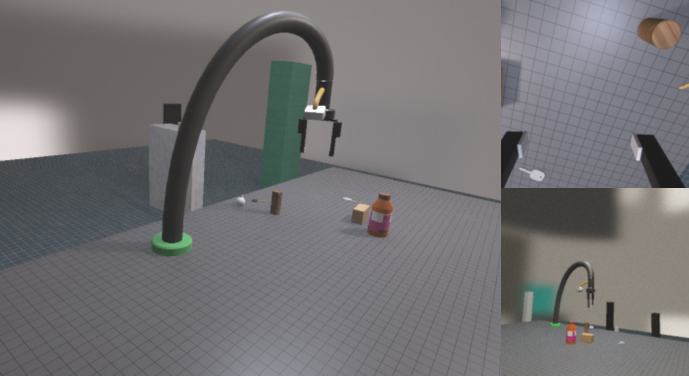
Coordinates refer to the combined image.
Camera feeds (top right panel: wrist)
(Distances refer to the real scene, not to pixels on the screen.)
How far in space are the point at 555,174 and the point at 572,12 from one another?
306 millimetres

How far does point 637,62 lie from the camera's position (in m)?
0.304

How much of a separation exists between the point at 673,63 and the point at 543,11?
8.11 inches

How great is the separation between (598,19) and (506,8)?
0.131 m

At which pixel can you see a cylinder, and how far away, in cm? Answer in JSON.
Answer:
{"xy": [659, 32], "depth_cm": 21.9}

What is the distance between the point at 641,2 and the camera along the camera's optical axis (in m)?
0.273

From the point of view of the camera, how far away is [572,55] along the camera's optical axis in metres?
0.296

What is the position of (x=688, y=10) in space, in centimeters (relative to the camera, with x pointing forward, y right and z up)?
(28.0, 12.5, 11.2)

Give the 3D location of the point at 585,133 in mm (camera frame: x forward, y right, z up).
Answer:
(351, -18, -72)

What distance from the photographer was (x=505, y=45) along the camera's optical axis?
285 mm

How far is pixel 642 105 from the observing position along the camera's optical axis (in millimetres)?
333

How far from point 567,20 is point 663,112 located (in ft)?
0.706

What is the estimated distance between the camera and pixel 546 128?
1.128ft

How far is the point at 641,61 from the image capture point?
30.4 cm

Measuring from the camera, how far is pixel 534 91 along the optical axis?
0.316m
